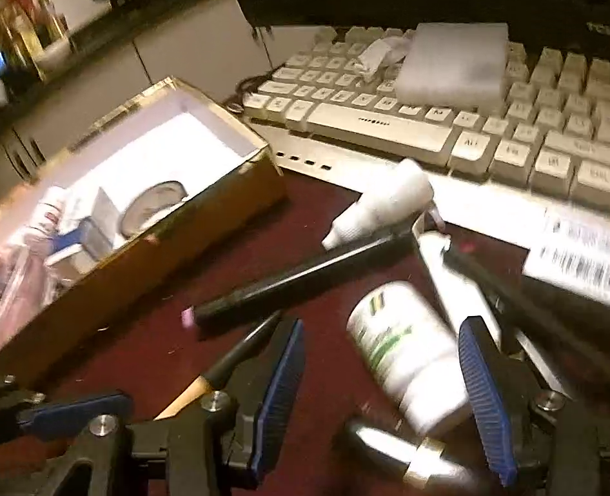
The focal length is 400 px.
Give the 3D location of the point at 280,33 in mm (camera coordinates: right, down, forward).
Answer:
(-103, -680, 1149)

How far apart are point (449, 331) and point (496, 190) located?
9.6 centimetres

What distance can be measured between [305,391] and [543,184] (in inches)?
6.17

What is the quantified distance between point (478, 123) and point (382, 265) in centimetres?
10.3

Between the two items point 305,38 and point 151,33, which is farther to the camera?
point 305,38

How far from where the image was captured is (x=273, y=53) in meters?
1.17

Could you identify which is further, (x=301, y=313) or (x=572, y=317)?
(x=301, y=313)

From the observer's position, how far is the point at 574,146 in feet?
0.56

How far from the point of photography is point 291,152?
27.9 cm

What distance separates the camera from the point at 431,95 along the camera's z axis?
0.23m

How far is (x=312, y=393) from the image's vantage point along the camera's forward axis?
6.67 inches

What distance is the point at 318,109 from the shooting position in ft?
0.88

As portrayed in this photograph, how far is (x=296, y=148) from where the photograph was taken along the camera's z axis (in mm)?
280

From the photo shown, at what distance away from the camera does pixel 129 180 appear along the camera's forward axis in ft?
1.12

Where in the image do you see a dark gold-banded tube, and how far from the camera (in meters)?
[420,455], 0.123 meters

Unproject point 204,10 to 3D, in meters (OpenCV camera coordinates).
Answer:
(-0.312, -0.648, 0.954)

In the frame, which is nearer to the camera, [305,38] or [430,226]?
[430,226]

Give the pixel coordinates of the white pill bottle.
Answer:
(410, 358)

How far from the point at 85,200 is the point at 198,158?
0.10m
